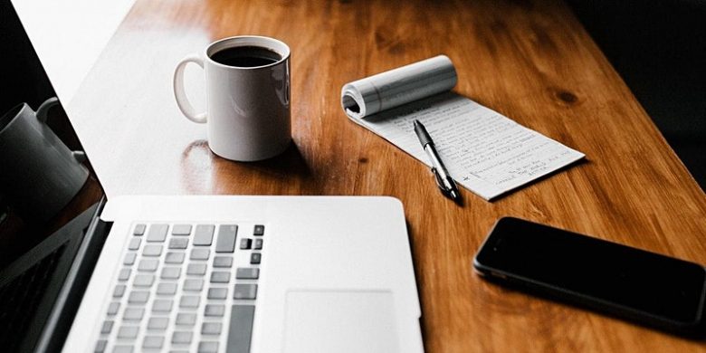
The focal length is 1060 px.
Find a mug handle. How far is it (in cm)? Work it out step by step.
Position in the image: (182, 91)
Edge pixels: (184, 58), (191, 120)
Apparent size = √((191 − 184)² + (120 − 58)²) = 62 px
True size ≈ 5.4 cm
Distance = focal length × true size ÷ apparent size = 1060 × 5.4 ÷ 62 = 92.3 cm
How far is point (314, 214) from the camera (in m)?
0.82
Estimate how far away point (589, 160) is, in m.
0.92
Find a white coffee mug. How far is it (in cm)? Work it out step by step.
Position in the image: (243, 97)
Edge pixels: (231, 37), (254, 160)
Apparent size = √((254 − 231)² + (160 − 37)²) = 125 px
True size ≈ 10.4 cm
Distance = focal length × true size ÷ apparent size = 1060 × 10.4 ÷ 125 = 88.2 cm
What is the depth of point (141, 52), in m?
1.08
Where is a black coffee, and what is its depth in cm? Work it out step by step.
Position in the image: (246, 56)
Edge pixels: (211, 56), (281, 56)
Apparent size = 281 − 211 = 70 px
True size ≈ 5.8 cm
Distance = focal length × true size ÷ apparent size = 1060 × 5.8 ÷ 70 = 87.8 cm
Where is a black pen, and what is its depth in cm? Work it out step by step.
Position in the image: (436, 164)
Edge pixels: (415, 119), (455, 200)
Apparent size = √((455 − 415)² + (200 − 119)²) = 90 px
True size ≈ 7.5 cm
Distance = focal length × true size ÷ apparent size = 1060 × 7.5 ÷ 90 = 88.3 cm
